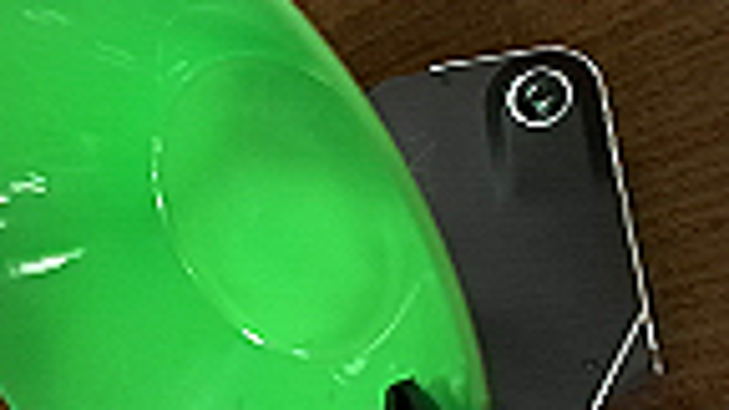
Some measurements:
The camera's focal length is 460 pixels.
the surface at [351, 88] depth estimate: 10.4 centimetres
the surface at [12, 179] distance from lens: 16.9 centimetres
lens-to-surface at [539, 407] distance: 41.6 centimetres
